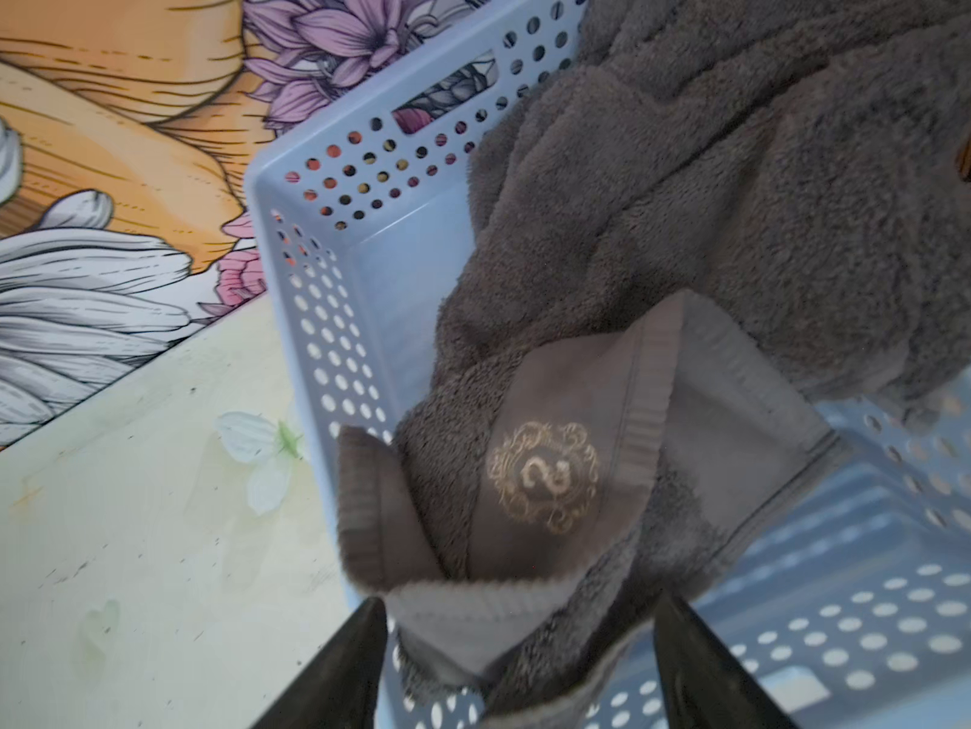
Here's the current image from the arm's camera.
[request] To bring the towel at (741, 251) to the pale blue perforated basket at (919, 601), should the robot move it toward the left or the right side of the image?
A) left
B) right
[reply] B)
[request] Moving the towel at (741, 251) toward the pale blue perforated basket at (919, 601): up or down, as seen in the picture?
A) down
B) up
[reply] A)
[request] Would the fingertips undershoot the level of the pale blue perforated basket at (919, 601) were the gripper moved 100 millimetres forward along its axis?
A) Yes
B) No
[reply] B)
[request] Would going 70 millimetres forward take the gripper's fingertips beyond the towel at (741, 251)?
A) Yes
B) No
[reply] B)
